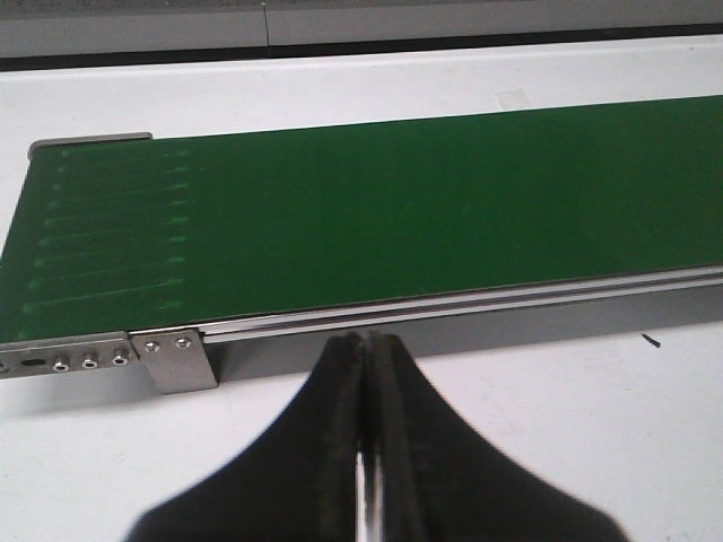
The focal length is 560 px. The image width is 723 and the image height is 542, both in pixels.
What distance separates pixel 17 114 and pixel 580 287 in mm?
484

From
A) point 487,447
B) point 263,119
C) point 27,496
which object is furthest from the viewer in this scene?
point 263,119

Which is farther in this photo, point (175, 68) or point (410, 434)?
point (175, 68)

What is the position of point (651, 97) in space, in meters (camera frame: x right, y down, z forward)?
(0.281, -0.146, 0.546)

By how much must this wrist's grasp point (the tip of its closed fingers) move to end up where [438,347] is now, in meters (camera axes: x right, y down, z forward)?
(0.052, 0.033, 0.257)

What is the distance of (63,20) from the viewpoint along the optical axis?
51.1 cm

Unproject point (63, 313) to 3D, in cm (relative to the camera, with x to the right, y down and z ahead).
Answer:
(-15.7, 3.4, 29.6)

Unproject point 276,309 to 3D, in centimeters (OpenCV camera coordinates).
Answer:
(-4.7, 3.3, 30.1)

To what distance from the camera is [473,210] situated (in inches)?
13.83

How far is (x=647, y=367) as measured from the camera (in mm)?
368

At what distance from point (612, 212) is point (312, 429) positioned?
32.6 cm

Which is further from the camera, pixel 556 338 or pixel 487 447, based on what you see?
pixel 556 338

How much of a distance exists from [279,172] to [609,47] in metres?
0.426

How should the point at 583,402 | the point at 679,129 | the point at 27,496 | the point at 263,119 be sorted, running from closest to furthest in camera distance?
the point at 27,496, the point at 583,402, the point at 679,129, the point at 263,119

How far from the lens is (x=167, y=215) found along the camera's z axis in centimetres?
34.1

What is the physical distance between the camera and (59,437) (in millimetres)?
326

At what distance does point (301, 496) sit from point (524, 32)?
2.054ft

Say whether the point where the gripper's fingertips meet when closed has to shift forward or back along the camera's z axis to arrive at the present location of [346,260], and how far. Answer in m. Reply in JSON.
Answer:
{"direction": "forward", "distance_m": 0.208}

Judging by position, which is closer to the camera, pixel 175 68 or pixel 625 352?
pixel 625 352

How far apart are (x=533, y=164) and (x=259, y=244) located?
0.193 meters

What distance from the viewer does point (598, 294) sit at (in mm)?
332

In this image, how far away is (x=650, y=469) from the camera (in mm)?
327

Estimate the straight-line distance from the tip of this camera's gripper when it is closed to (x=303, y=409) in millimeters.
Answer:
37

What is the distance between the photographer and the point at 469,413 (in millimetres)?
345

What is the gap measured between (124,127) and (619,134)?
1.323ft

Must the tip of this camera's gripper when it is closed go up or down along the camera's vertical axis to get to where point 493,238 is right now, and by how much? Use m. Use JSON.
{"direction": "up", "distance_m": 0.039}

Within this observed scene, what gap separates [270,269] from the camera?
0.318 m
